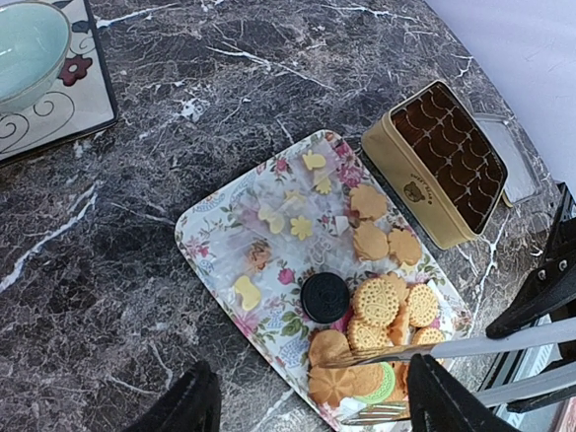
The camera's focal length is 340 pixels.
Prompt: If the camera wanted to lean toward the cookie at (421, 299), which way would it lean, right or left? Return JSON.
Response: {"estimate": "right"}

Prompt: To slide the cookie away from the centre of the photo, which side of it should I push, right or left? Return JSON.
Response: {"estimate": "left"}

